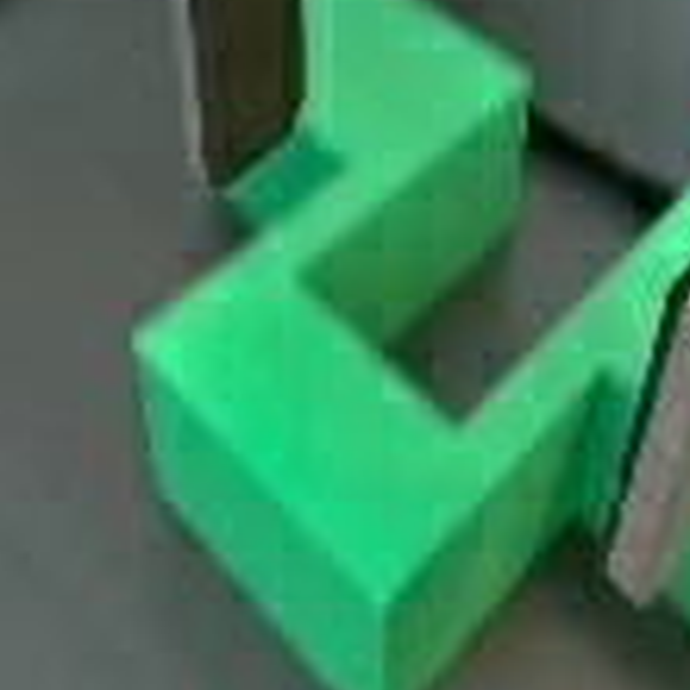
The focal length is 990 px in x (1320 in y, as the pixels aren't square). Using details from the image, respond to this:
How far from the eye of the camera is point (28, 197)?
24.5 cm

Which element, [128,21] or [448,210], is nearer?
[448,210]

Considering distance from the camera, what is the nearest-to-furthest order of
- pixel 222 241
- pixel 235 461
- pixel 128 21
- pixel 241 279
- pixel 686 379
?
pixel 686 379, pixel 235 461, pixel 241 279, pixel 222 241, pixel 128 21

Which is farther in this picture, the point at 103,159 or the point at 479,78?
the point at 103,159

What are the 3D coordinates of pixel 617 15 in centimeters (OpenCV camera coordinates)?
(6.6, -5.9, 24.6)

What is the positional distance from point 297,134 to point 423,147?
2.7 cm

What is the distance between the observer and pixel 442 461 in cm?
15.7

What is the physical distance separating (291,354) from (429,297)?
0.059m

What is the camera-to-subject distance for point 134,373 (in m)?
0.211

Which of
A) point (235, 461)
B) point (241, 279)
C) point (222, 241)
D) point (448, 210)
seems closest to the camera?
point (235, 461)

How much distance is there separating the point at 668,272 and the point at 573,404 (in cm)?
3.2

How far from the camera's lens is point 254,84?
16.6 cm

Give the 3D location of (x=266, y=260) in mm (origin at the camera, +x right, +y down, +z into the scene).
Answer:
(-14, -11, 185)

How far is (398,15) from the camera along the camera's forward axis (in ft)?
0.762

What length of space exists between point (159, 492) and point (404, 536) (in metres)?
0.063

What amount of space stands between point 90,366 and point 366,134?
0.069m

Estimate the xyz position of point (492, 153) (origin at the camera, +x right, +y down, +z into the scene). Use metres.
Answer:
(0.032, -0.031, 0.219)

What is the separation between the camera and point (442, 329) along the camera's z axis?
21.8 centimetres

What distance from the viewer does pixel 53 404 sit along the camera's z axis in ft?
0.675

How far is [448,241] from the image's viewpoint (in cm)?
21.9

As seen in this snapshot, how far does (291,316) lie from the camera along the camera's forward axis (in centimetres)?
17.6

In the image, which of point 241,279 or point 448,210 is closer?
point 241,279

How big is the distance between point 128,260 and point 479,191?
0.266 feet
